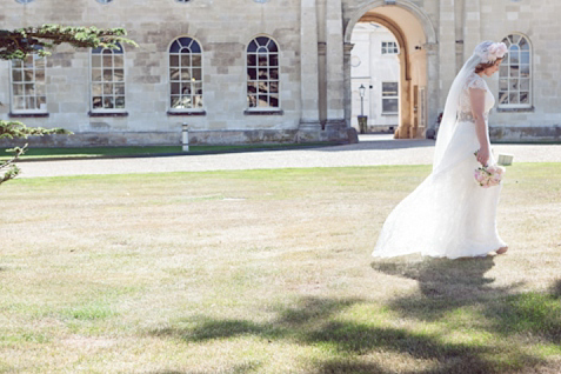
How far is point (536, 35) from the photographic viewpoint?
3018cm

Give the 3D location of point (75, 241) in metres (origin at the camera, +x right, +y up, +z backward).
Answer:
(-1.99, -0.53, -8.28)

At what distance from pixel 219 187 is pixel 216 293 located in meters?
8.04

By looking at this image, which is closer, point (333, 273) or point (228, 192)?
point (333, 273)

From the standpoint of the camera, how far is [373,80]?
6684cm

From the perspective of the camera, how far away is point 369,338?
179 inches

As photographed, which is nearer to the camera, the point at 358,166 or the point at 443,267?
the point at 443,267

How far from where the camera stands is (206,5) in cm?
2956

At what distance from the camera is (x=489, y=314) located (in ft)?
16.4

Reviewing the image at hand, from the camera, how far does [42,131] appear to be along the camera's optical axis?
710 cm

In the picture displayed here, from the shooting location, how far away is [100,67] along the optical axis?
30026 mm

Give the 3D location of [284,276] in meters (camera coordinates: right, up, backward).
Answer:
(0.03, -0.66, -6.27)

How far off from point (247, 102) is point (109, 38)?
2325 centimetres

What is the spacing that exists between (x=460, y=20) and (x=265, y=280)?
25.2 meters

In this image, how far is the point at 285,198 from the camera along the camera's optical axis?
11863 millimetres

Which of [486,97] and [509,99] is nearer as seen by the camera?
[486,97]

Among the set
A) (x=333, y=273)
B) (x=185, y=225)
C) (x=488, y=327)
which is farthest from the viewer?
(x=185, y=225)

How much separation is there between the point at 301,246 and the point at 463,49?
2354 cm

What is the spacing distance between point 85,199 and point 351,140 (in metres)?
17.5

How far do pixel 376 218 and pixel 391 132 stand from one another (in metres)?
51.8

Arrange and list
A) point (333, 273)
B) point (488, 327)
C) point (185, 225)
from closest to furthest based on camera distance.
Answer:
point (488, 327)
point (333, 273)
point (185, 225)

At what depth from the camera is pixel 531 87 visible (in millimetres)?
30590

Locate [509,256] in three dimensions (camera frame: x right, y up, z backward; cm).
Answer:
(187, -57, -689)
